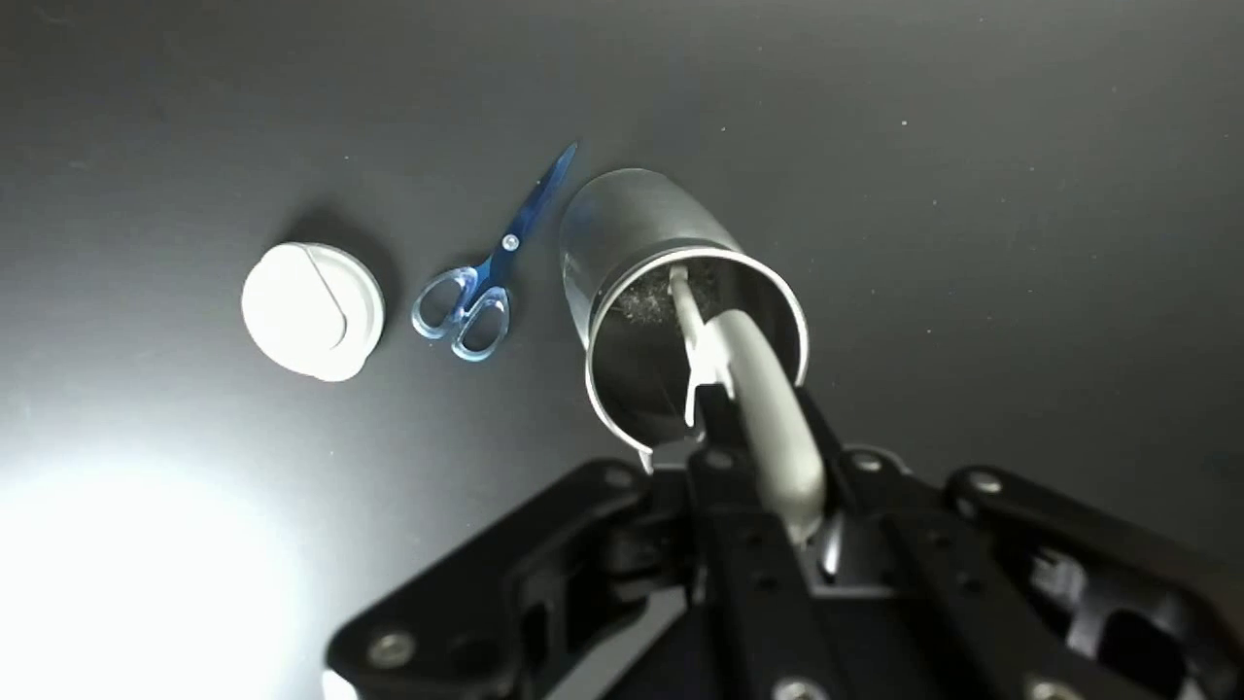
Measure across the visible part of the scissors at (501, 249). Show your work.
Actual span ≈ 13.2 cm
Edges: (450, 334), (551, 166)
Apparent span = √((551 - 450)² + (334 - 166)²) = 196 px
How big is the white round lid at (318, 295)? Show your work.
Actual span ≈ 8.8 cm
Edges: (283, 366), (341, 251)
Apparent span = √((341 - 283)² + (366 - 251)²) = 129 px
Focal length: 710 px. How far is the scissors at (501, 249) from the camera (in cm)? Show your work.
Depth = focal length · actual span / apparent span = 710 · 13.2 / 196 = 47.8 cm
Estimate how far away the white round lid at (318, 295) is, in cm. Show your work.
Depth = focal length · actual span / apparent span = 710 · 8.8 / 129 = 48.4 cm
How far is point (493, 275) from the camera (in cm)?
47.6
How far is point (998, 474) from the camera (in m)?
0.123
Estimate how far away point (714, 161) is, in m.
0.469
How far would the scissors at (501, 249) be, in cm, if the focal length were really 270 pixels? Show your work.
Depth = focal length · actual span / apparent span = 270 · 13.2 / 196 = 18.2 cm
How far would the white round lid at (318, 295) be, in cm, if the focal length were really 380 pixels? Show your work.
Depth = focal length · actual span / apparent span = 380 · 8.8 / 129 = 25.9 cm
